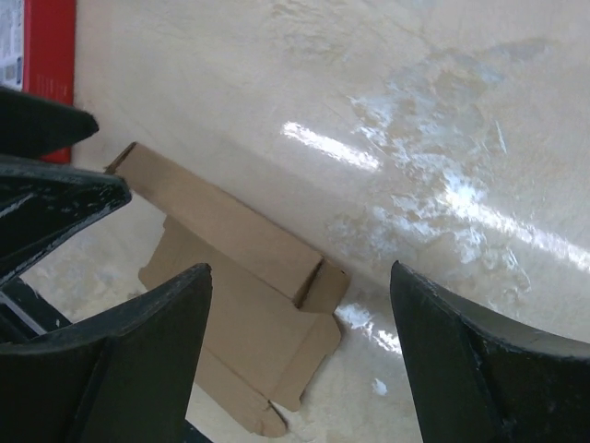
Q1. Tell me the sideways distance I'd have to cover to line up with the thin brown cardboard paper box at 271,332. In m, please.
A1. 0.020 left

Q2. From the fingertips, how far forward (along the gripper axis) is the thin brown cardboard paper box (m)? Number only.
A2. 0.025

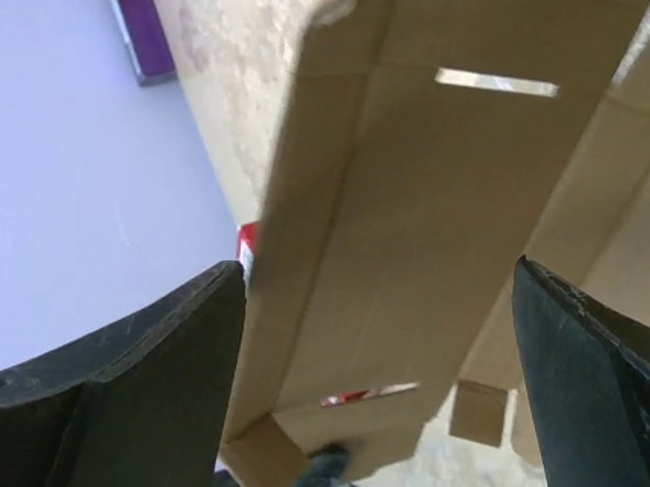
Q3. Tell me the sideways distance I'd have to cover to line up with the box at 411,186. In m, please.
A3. 0.010 right

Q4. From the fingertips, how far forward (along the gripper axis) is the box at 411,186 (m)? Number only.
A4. 0.027

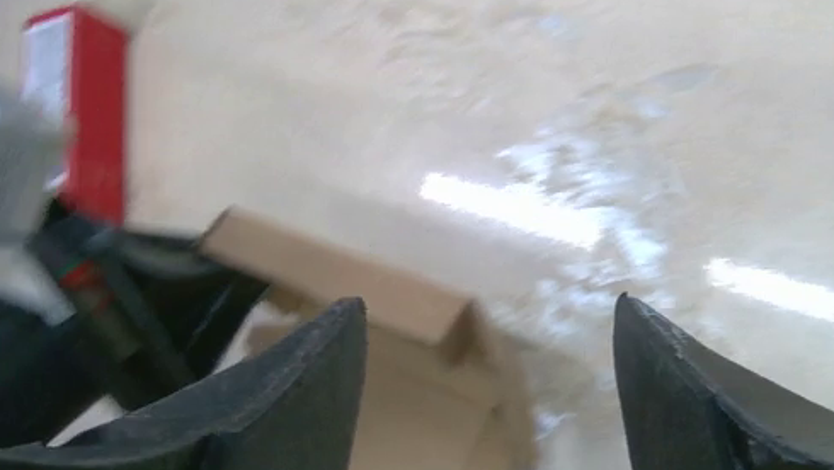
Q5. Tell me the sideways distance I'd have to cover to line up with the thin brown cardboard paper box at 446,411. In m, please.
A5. 0.022 left

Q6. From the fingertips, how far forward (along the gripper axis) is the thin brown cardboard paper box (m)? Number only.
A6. 0.068

